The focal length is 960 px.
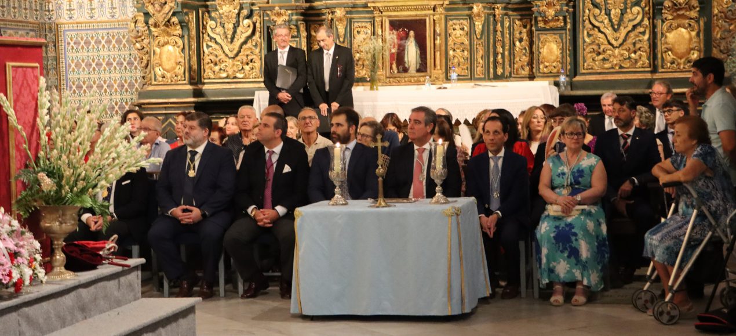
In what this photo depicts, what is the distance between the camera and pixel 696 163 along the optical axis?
19.9 ft

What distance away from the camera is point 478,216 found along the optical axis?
681 centimetres

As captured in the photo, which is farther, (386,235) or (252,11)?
(252,11)

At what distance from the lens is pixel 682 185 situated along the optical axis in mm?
6129

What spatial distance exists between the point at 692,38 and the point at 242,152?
5.89 m

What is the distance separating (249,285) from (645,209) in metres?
3.03

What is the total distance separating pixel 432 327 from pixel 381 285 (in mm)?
424

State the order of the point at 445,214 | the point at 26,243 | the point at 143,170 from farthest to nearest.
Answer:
the point at 143,170 → the point at 445,214 → the point at 26,243

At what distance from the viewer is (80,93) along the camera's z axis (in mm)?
13203

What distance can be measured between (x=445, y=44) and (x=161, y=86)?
3638mm

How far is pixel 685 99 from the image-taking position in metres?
11.0

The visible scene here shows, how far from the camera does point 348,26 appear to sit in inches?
478

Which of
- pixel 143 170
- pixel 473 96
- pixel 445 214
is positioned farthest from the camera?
pixel 473 96

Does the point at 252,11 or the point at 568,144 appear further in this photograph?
the point at 252,11

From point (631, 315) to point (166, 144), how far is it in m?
4.56

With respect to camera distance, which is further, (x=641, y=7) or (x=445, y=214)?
(x=641, y=7)

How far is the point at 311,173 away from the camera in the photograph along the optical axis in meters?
7.43

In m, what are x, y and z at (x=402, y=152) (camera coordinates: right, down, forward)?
(0.26, -0.12, 7.20)

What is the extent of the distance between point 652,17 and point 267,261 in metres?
5.90

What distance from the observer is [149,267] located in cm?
848

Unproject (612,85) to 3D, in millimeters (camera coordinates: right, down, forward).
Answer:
(2872, -968, 11273)

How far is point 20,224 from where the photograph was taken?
15.5 feet

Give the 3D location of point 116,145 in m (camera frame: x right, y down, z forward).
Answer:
(-1.28, -0.11, 4.88)
